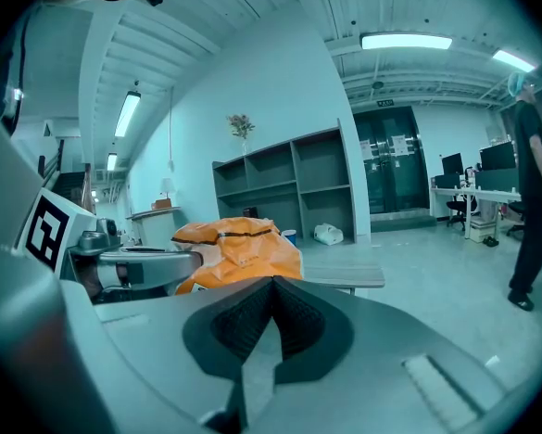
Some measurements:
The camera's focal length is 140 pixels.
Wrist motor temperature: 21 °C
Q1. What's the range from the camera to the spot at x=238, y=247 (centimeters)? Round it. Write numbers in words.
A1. fifteen centimetres

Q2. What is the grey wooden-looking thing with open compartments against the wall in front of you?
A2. A shelving unit

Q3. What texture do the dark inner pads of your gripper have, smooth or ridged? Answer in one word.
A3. Ridged

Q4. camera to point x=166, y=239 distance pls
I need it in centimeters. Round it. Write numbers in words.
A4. one hundred eighteen centimetres

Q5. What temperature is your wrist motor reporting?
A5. My wrist motor is reporting 21 °C.

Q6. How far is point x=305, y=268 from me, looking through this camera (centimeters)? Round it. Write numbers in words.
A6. fifty centimetres

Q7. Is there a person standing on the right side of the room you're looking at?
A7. Yes, there is.

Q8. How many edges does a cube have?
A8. A cube has 12 edges.

